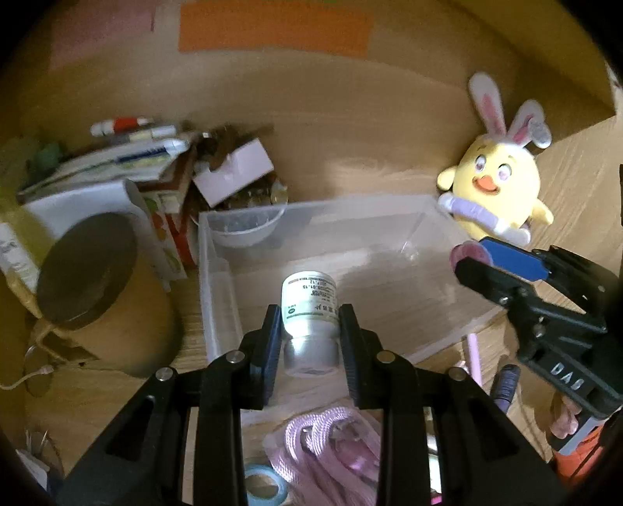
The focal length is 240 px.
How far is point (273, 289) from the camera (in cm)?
23.7
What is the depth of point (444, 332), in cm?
22.0
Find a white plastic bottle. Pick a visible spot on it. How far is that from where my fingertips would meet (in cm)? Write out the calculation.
Where the fingertips would meet: at (310, 314), depth: about 13.1 cm
White plastic bottle: at (308, 292), depth: about 11.0 cm
Ahead = object depth - fingertip depth = 11.0 - 13.1 = -2.1 cm
Right of the fingertips: about -0.1 cm
Down from the fingertips: about -1.6 cm
Total distance = sqrt(ahead^2 + right^2 + down^2) = sqrt((-2.1)^2 + (-0.1)^2 + (-1.6)^2) = 2.6 cm
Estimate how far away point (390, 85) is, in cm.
23.7
